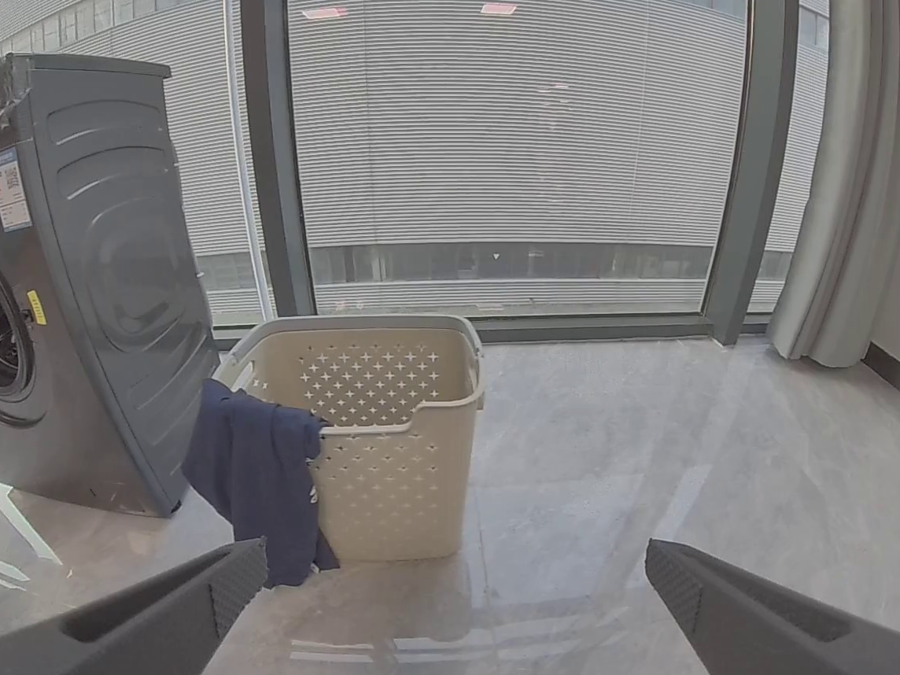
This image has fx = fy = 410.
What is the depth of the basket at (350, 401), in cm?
70.2
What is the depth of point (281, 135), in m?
0.98
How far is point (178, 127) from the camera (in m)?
1.00
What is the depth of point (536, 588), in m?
0.60
